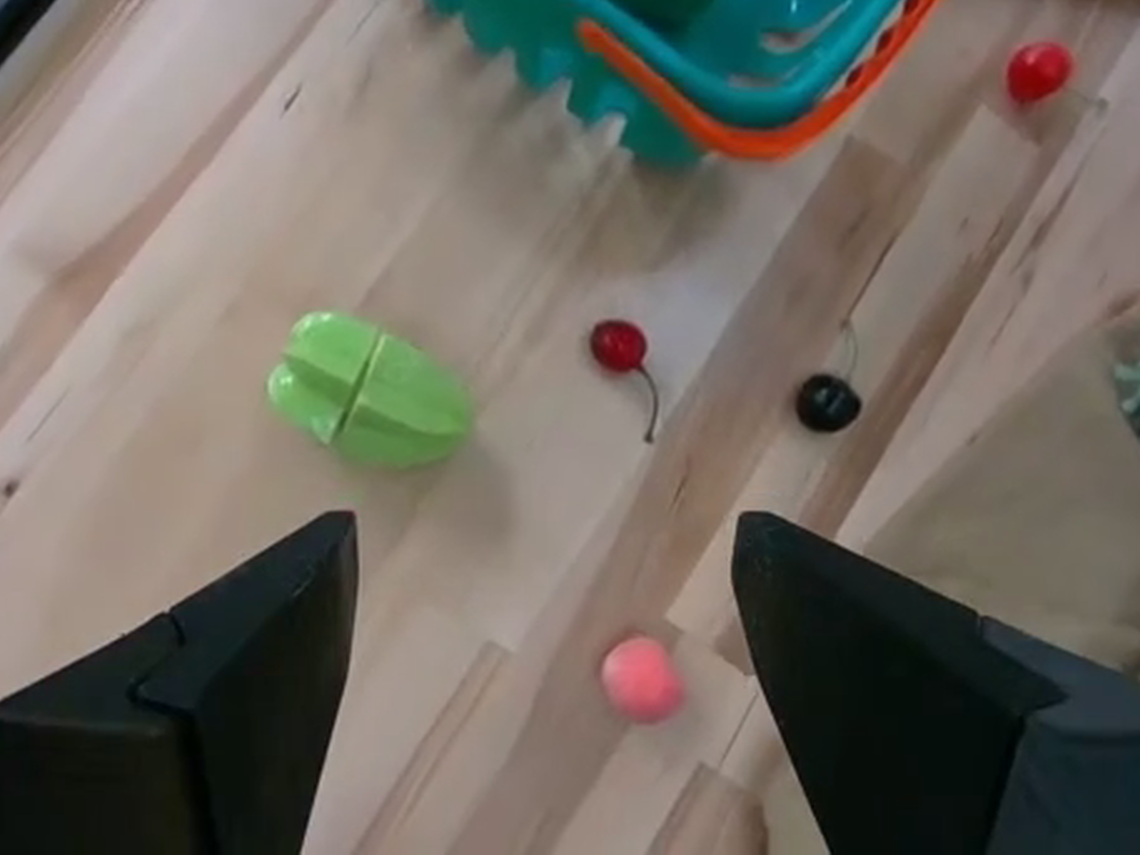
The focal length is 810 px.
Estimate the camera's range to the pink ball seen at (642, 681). About 312 millimetres
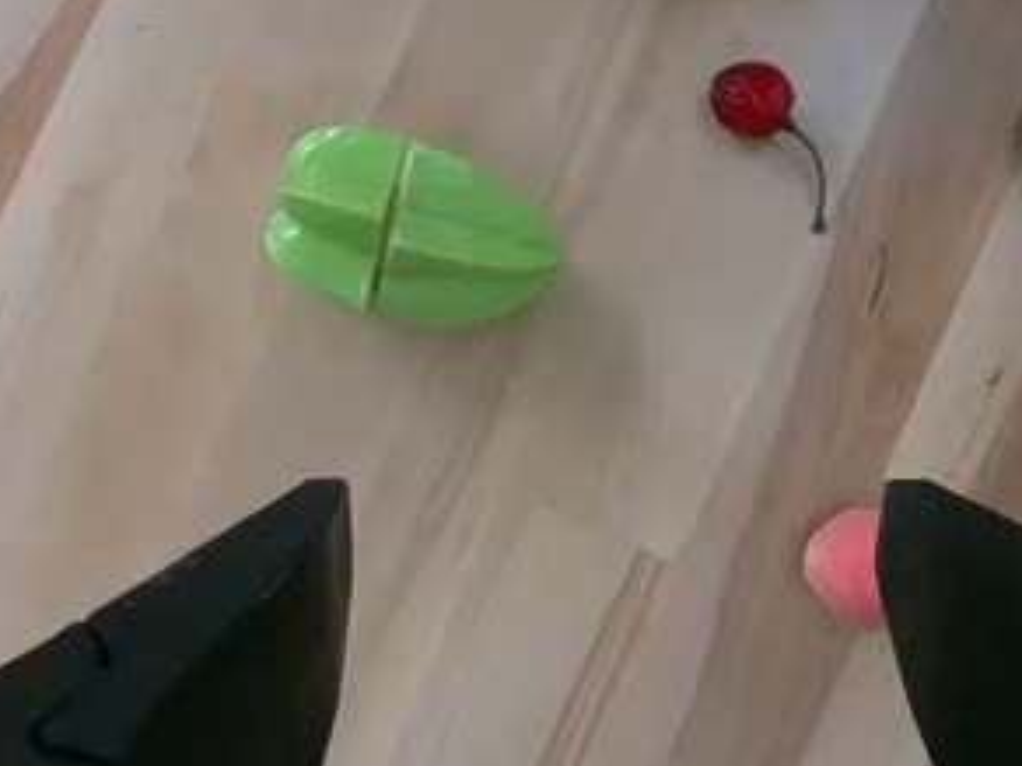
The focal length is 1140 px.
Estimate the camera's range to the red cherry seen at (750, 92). About 317 millimetres
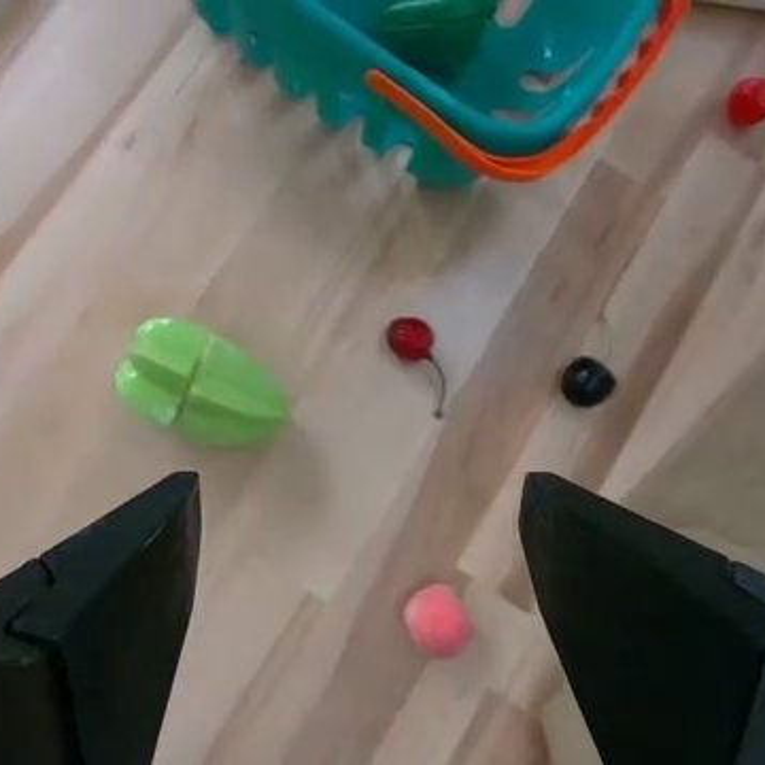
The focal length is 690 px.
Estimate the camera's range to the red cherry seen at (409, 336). About 343 millimetres
